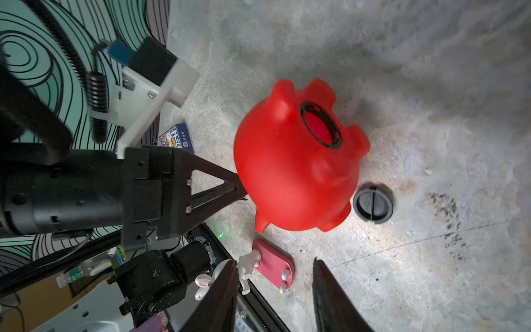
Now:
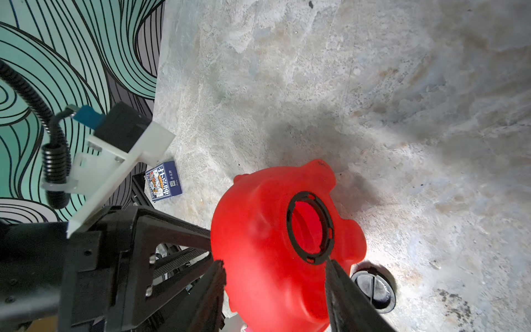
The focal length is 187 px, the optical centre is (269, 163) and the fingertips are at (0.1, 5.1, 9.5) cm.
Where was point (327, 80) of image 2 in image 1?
[332, 18]
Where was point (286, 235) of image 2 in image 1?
[303, 124]
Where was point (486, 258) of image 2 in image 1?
[469, 156]
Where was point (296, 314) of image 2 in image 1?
[323, 179]
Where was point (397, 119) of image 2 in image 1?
[395, 43]
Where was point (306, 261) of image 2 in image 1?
[320, 143]
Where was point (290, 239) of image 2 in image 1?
[307, 128]
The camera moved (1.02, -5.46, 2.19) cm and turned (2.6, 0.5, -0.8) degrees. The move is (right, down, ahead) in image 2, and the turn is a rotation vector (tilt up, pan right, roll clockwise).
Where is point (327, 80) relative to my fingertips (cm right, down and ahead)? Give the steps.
Match in image 1: (332, 18)
Lens distortion: small, but non-square pixels can throw off triangulation
Estimated depth ~ 16.7 cm
Right of the camera ~ 5.1 cm
Down from the camera ~ -6.9 cm
Offset = (right, down, depth) - fingertips = (5.1, -6.9, 16.7) - (0.1, 5.1, 9.5) = (5.0, -12.0, 7.2) cm
Between the fingers? no
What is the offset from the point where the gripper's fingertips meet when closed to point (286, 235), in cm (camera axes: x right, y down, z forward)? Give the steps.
Match in image 1: (303, 124)
Lens distortion: small, but non-square pixels can throw off triangulation
Estimated depth ~ 9.8 cm
Right of the camera ~ 0.8 cm
Down from the camera ~ 3.5 cm
Offset = (right, down, depth) - fingertips = (0.8, 3.5, 9.8) - (0.1, 5.1, 9.5) = (0.7, -1.6, 0.3) cm
Between the fingers? maybe
